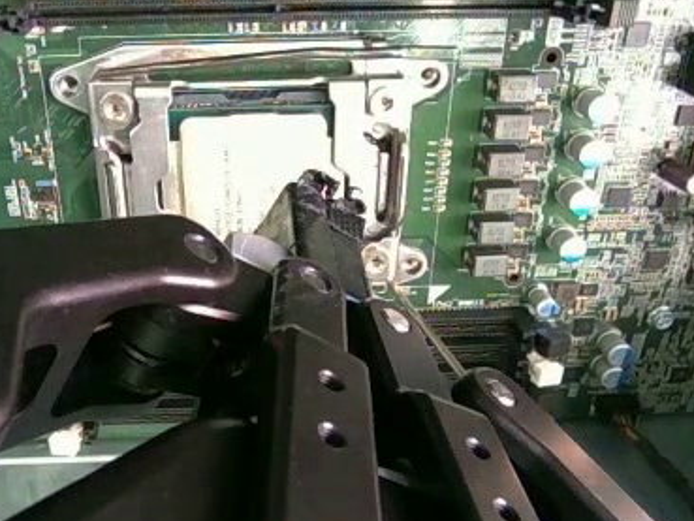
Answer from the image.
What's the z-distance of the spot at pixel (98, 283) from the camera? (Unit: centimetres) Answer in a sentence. The distance between the lens and the spot at pixel (98, 283) is 9.3 cm.
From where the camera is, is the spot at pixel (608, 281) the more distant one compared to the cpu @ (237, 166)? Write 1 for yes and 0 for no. 1
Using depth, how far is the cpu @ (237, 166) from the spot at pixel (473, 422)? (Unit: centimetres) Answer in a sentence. The direct distance between the cpu @ (237, 166) and the spot at pixel (473, 422) works out to 11.3 cm.
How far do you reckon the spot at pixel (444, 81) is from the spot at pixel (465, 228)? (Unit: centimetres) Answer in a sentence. Measured in 3D, the distance from the spot at pixel (444, 81) to the spot at pixel (465, 228) is 4.5 cm.
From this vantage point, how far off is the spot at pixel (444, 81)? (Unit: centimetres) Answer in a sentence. The estimated depth of the spot at pixel (444, 81) from the camera is 20.1 cm.
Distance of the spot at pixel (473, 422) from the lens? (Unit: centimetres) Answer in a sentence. The spot at pixel (473, 422) lies at roughly 10.3 cm from the camera.
